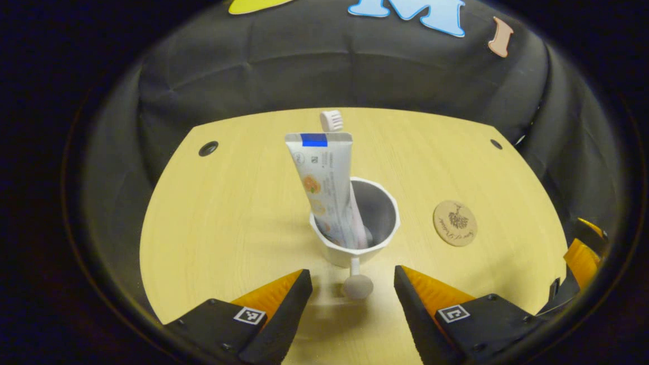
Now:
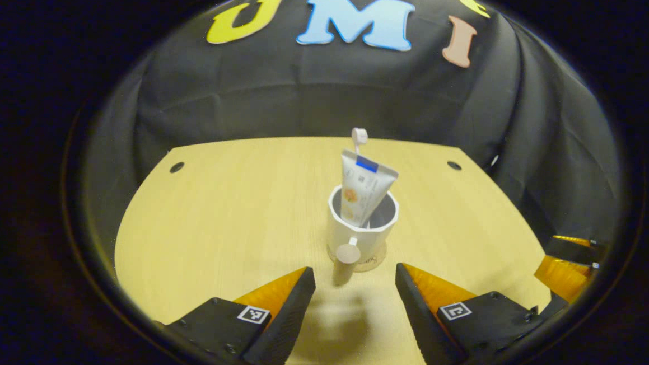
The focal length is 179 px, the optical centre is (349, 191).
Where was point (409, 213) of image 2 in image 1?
[484, 189]
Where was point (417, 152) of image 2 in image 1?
[468, 131]
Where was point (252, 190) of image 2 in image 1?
[353, 171]
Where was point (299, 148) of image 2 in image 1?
[373, 122]
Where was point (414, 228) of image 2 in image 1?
[490, 202]
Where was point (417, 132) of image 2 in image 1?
[459, 109]
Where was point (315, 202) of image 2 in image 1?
[422, 182]
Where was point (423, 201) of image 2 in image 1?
[488, 179]
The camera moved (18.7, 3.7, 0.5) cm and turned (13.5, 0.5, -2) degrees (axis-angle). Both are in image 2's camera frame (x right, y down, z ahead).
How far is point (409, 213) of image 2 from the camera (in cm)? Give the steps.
Match in image 1: (484, 189)
Lens distortion: too large to triangulate
Depth by eye ≈ 30.1 cm
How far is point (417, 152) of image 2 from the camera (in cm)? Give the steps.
Match in image 1: (468, 131)
Lens distortion: too large to triangulate
Depth by eye ≈ 49.7 cm
